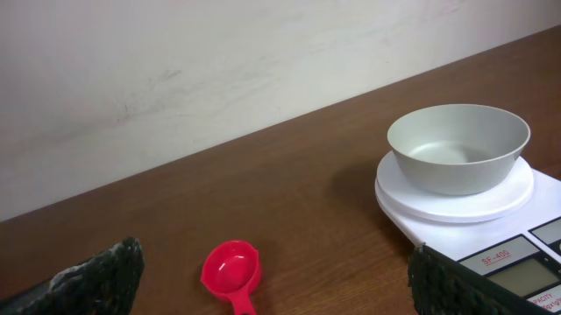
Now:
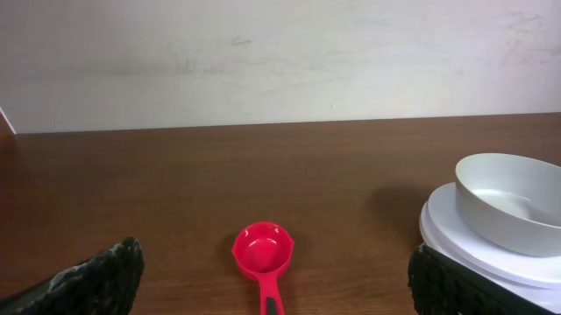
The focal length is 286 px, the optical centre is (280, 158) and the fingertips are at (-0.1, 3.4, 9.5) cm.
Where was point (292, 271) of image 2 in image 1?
[266, 280]
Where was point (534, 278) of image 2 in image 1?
[484, 213]
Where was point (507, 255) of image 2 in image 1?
[455, 201]
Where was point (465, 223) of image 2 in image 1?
[413, 184]
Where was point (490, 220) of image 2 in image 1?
[432, 174]
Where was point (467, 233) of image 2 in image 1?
[417, 192]
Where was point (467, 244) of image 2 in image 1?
[420, 203]
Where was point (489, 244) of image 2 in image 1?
[439, 196]
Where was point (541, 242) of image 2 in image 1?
[482, 178]
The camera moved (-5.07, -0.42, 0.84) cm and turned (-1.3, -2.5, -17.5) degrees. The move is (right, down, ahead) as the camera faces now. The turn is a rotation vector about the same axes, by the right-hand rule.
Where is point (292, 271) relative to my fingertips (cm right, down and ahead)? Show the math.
Same point in image 1: (266, 280)
Lens distortion: small
Corrected for the turn = (266, 280) rotated by (1.3, 2.5, 17.5) degrees = (244, 264)
Disparity in x = 244 − 292 = -48 px
Pixels from centre = 244 − 280 = -36 px
Depth = (focal length × move right − pixels from centre × move ahead) ÷ disparity = (286 × (-5.07) − (-36) × 0.84) ÷ (-48) = (-1450.02 − (-30.24)) ÷ (-48) = -1419.78 ÷ (-48) = 29.6 cm
Right of the camera ≈ 1.2 cm
Down from the camera ≈ 11.9 cm
From the fingertips = (right, down, depth) − fingertips = (1.2, 11.9, 29.6) − (-0.1, 3.4, 9.5) = (1.3, 8.5, 20.1) cm
Would closing now pinch that exact spot? no
